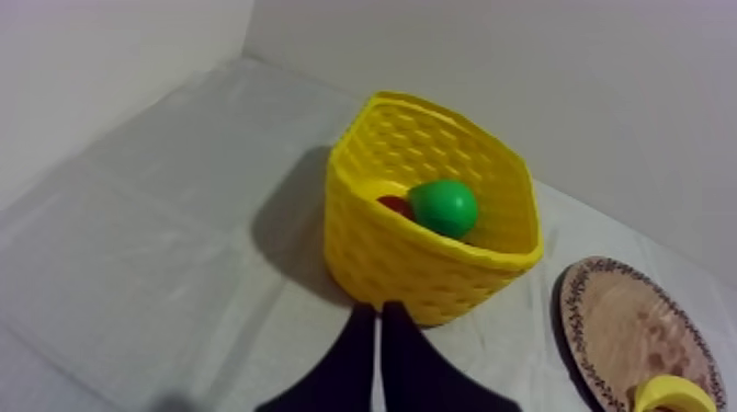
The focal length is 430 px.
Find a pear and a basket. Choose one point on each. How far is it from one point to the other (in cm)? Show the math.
Pear: pixel (444, 206), depth ≈ 41.6 cm
Basket: pixel (406, 264), depth ≈ 29.4 cm
Gap across the image ≈ 6.4 cm
Depth gap = 41.6 - 29.4 = 12.2 cm
Distance = √(gap across the image² + depth gap²) = √(6.4² + 12.2²) = 13.8 cm
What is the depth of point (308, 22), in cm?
62.4
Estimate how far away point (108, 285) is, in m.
0.283
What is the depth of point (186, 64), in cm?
53.6
